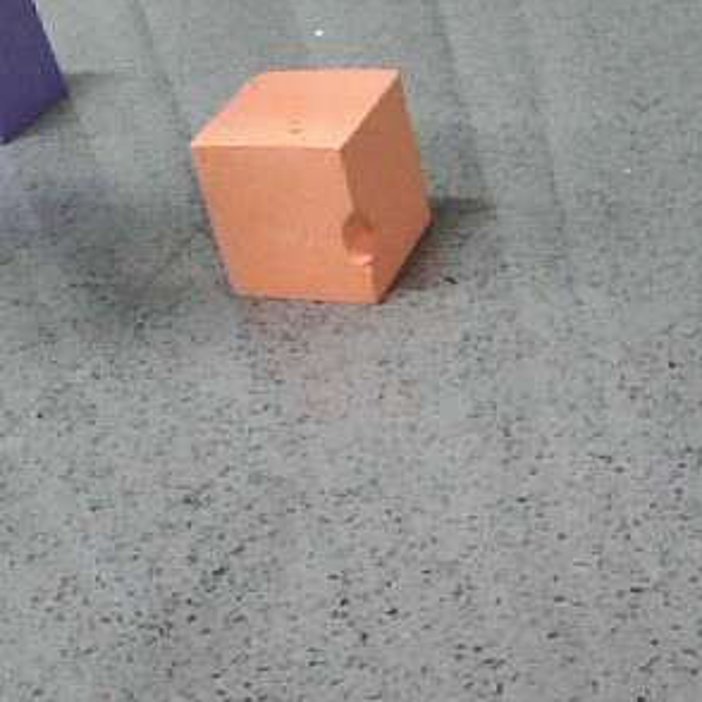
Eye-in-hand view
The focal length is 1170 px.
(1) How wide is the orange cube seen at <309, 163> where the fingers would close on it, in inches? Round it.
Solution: 3 in or so.
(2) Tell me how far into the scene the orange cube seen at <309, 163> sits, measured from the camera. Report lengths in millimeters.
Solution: It's about 390 mm away.
